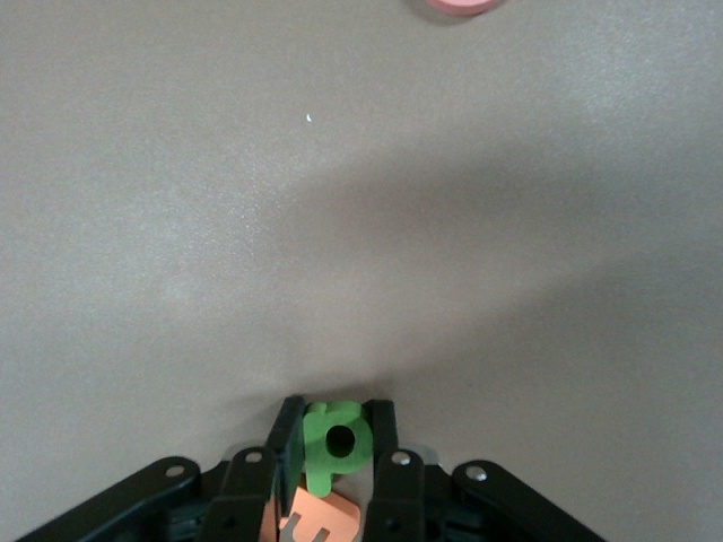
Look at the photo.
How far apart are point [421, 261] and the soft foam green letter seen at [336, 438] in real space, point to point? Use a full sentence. The straight-line distance between point [421, 261] and the soft foam green letter seen at [336, 438] is 0.071 metres.
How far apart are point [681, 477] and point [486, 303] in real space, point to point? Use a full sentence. The straight-line distance between point [681, 477] and point [486, 303] is 0.096 metres.
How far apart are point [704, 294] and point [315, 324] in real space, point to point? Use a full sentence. The straight-line distance between point [704, 294] and point [315, 324] is 0.133 metres.
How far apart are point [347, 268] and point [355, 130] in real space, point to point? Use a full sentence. The straight-line distance between point [347, 268] and point [355, 130] is 0.046 metres.
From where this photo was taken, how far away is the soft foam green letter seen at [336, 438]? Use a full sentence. The depth of the soft foam green letter seen at [336, 438] is 0.158 metres.
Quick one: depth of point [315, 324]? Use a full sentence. From the viewpoint of this photo, point [315, 324] is 0.153 metres away.
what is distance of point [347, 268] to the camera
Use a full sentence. In camera coordinates, point [347, 268] has a depth of 0.150 metres.
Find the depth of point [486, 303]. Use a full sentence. Along the camera's viewing axis, point [486, 303] is 0.150 metres out.
